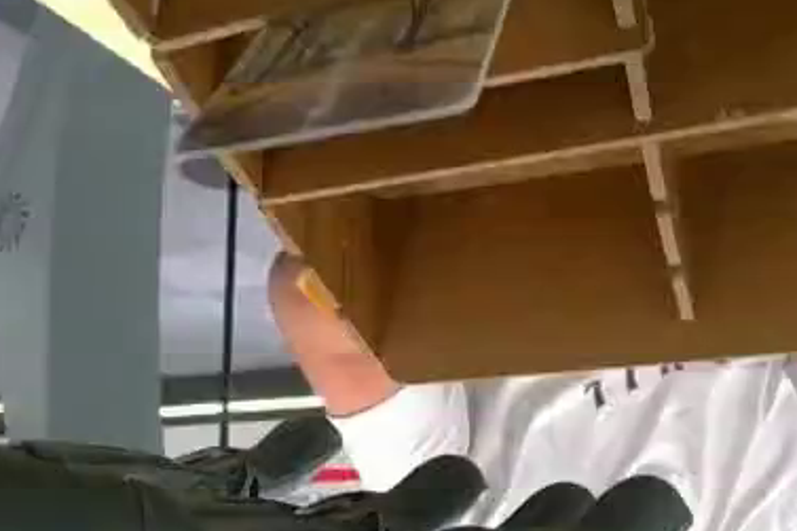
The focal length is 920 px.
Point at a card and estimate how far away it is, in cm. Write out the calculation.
Location: (360, 60)
Opposite edges: (197, 111), (500, 33)
Apparent span = sqrt((500 - 197)^2 + (111 - 33)^2) = 313 px
Actual span ≈ 5.6 cm
Depth = focal length * actual span / apparent span = 920 * 5.6 / 313 = 16.5 cm
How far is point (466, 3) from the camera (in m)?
0.163
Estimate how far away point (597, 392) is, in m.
0.849
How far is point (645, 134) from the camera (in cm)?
20.1
